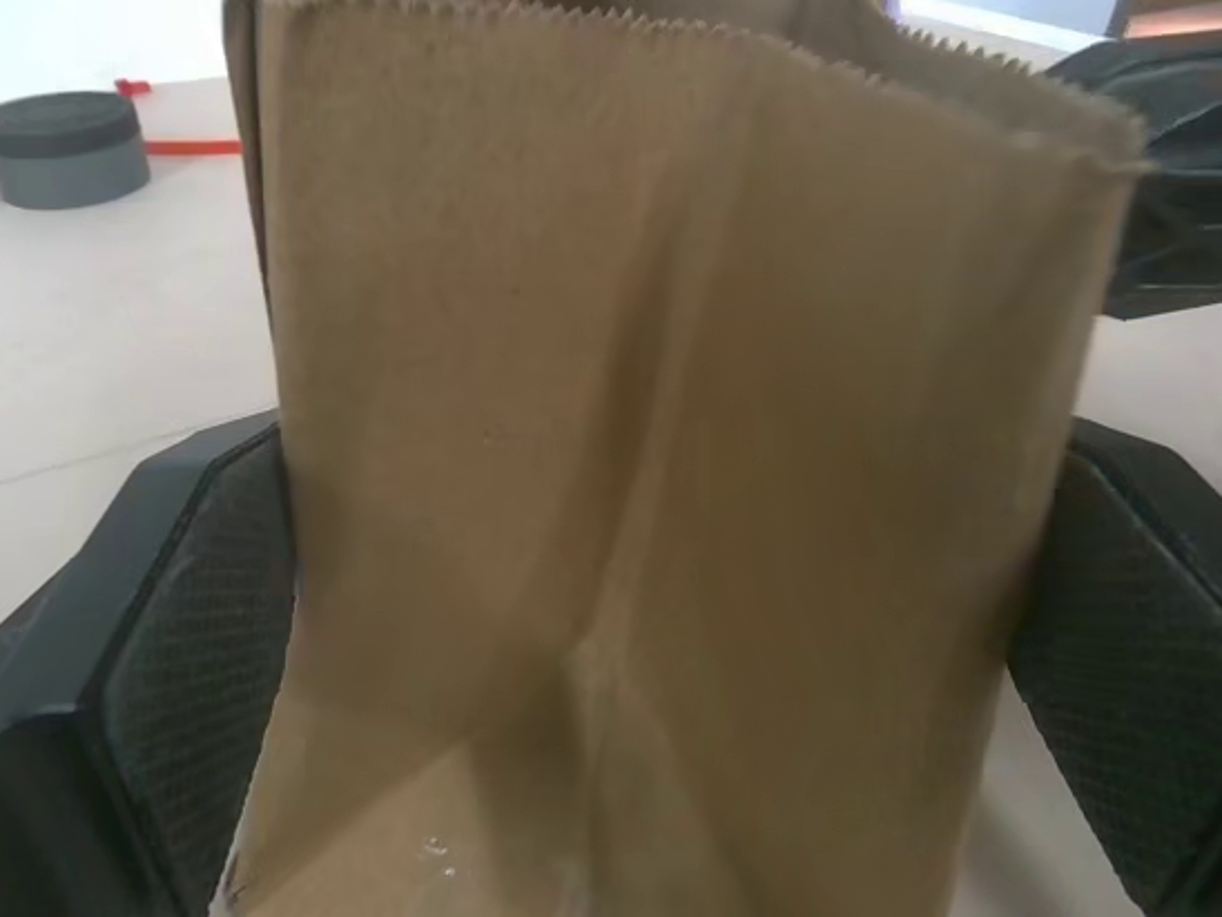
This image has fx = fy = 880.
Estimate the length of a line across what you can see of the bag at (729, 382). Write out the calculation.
Physical size ≈ 6.6 cm
Endpoints: (279, 382), (1075, 382)
Size in the image = 1075 - 279 = 796 px
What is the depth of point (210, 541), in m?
0.068
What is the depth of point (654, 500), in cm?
9.7
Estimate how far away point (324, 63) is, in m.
0.066
